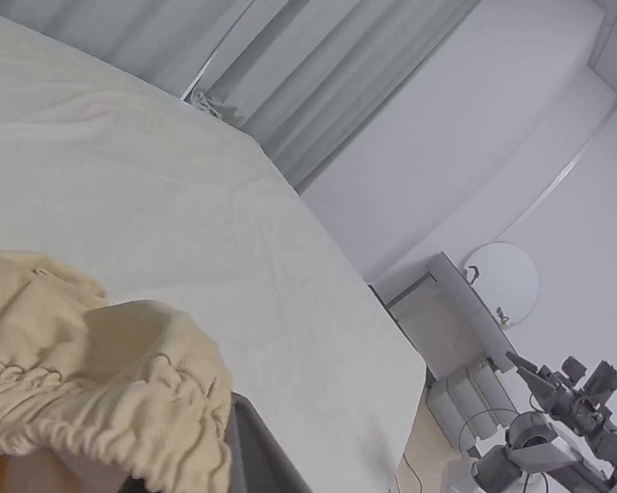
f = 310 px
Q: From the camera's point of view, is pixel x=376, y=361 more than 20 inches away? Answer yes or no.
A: yes
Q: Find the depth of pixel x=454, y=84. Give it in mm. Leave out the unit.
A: 2071
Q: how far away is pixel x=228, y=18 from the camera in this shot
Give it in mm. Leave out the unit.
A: 1043
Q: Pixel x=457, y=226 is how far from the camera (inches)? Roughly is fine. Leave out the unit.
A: 95
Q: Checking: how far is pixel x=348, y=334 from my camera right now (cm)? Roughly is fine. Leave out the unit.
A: 80
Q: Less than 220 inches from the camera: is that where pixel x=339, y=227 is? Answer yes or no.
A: yes
